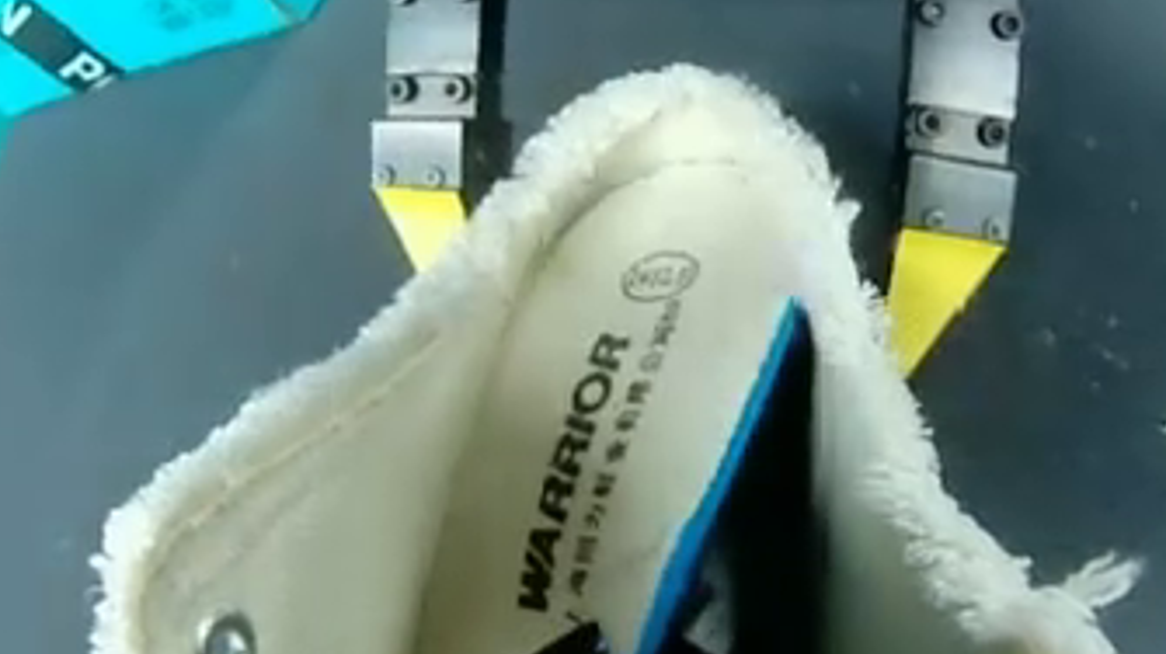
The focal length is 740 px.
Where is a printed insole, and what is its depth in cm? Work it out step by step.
Position in the image: (610, 297)
Edge pixels: (488, 389), (726, 486)
Size in the image = sqrt((726 - 488)^2 + (486 - 389)^2) = 257 px
True size: about 4.1 cm
Distance = focal length * true size / size in the image = 740 * 4.1 / 257 = 11.8 cm
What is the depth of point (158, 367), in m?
0.207
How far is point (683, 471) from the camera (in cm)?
11.0
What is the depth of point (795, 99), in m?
0.181
